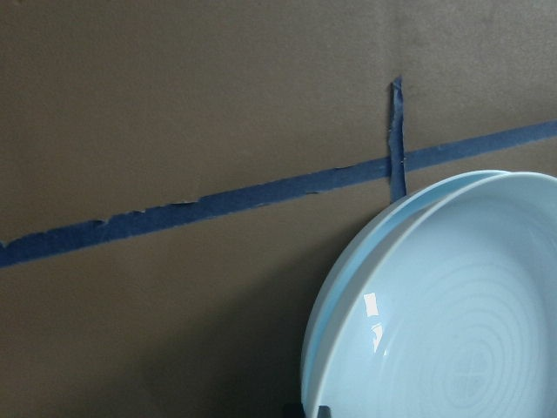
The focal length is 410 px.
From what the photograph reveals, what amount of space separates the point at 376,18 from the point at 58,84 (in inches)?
5.54

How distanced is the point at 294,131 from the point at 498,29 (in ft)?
0.423

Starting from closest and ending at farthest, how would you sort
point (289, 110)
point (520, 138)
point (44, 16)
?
point (44, 16) < point (289, 110) < point (520, 138)

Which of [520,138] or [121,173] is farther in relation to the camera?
[520,138]

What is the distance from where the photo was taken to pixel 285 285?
19.2 centimetres

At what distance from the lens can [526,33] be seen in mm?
224

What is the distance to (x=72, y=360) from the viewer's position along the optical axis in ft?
0.532

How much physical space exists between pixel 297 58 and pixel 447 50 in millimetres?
83

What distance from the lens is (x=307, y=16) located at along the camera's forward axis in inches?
7.10

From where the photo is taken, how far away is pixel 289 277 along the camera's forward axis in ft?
0.631

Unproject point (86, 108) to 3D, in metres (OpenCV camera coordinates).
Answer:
(-0.072, -0.041, 0.153)

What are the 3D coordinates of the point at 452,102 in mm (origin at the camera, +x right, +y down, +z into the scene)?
(90, -60, 213)

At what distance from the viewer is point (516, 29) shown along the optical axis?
0.726 feet

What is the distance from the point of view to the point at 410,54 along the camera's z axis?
201 mm

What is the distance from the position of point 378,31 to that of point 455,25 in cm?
4.5

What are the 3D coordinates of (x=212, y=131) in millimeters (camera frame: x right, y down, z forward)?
(-27, -36, 172)

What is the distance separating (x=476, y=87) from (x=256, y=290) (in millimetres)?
157

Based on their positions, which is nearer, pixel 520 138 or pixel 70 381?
pixel 70 381

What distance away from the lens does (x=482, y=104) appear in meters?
0.221

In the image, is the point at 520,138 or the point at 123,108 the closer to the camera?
the point at 123,108

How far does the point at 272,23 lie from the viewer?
0.575 ft

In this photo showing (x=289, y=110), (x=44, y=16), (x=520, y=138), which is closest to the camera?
(x=44, y=16)
